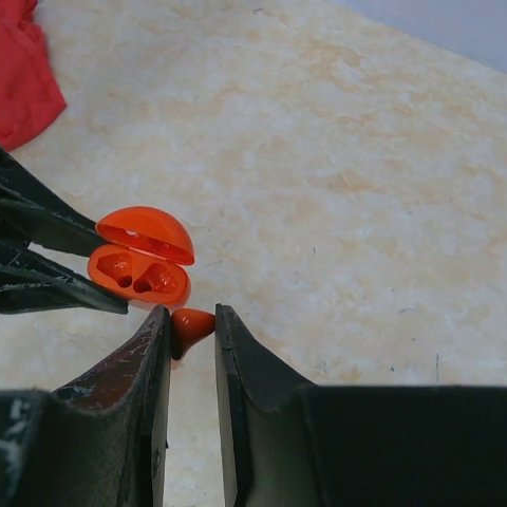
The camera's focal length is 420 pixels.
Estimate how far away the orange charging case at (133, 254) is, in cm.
19.7
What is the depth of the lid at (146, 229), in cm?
18.5
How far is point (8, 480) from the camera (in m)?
0.029
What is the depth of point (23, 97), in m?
0.529
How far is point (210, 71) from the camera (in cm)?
54.6
